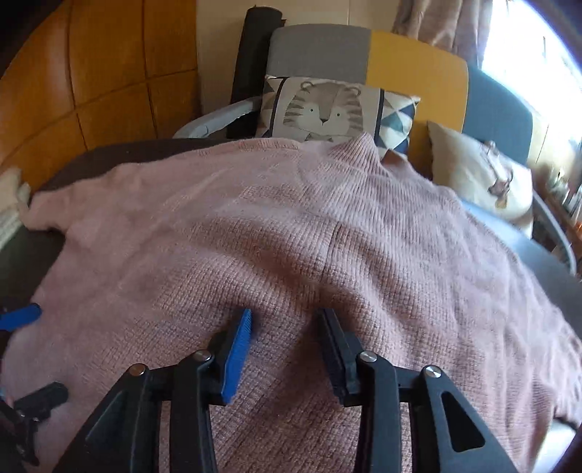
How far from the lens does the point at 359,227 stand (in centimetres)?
16.4

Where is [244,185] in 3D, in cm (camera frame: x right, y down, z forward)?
(-3.9, -6.4, 20.1)

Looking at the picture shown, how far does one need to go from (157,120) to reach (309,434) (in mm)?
1205

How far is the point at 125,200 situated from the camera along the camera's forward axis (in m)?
0.206

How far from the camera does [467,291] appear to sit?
0.432 feet

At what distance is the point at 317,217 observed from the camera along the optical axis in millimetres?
168

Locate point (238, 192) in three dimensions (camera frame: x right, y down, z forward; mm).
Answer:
(-43, -55, 193)

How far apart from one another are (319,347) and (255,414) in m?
0.047

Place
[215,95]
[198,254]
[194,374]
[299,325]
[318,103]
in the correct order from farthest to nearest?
[215,95], [318,103], [198,254], [299,325], [194,374]

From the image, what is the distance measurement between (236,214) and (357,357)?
5.33 inches

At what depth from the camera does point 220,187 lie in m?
0.201

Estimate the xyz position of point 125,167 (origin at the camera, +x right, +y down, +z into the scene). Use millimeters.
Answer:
(-239, -128, 251)

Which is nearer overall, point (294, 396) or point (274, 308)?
point (294, 396)

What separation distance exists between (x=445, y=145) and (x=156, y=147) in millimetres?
757

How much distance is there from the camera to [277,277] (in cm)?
13.1

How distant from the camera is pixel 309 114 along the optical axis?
578 millimetres

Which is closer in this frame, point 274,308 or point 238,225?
point 274,308

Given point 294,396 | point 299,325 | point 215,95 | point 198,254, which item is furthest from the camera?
point 215,95

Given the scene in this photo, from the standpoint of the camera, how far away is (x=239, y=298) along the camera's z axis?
122mm

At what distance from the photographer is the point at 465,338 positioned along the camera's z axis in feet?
0.356

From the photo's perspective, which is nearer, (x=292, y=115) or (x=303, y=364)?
(x=303, y=364)

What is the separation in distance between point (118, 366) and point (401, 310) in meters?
0.173
